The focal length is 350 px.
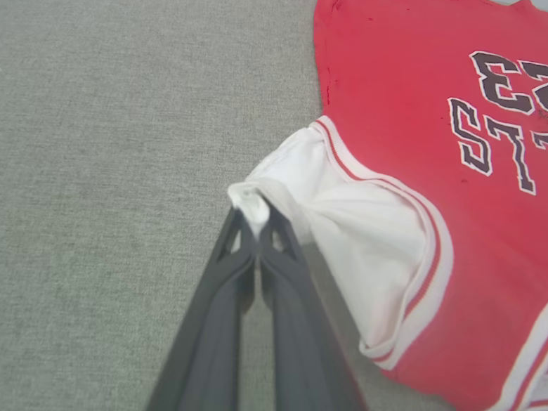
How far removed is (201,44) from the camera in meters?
0.27

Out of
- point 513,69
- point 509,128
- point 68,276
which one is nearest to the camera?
point 68,276

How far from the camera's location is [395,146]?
23.2 centimetres

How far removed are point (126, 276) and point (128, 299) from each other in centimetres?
1.2

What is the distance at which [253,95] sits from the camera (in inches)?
9.63

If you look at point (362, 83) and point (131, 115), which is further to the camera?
point (362, 83)

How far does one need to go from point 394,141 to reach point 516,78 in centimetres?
16.3

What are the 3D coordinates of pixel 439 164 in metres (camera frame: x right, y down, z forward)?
(0.111, -0.028, 0.229)

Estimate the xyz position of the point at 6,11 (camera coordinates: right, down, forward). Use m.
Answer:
(-0.235, -0.170, 0.280)

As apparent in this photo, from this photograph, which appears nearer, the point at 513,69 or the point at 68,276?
the point at 68,276

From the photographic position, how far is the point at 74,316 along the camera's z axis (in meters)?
0.17

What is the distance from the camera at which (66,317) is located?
167mm

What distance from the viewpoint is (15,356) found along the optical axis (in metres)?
0.16

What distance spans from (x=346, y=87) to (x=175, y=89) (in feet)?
0.42

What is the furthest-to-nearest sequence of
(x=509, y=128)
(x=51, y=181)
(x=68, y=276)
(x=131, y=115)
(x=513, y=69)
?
(x=513, y=69), (x=509, y=128), (x=131, y=115), (x=51, y=181), (x=68, y=276)

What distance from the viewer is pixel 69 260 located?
0.583ft

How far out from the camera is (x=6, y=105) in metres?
0.22

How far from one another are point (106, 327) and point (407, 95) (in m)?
0.25

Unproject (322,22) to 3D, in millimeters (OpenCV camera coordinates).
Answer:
(45, -172, 310)

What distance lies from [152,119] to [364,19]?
233 mm

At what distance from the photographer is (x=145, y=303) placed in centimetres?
17.4

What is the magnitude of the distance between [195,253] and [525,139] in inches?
9.90

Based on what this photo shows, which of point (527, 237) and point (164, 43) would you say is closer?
point (527, 237)
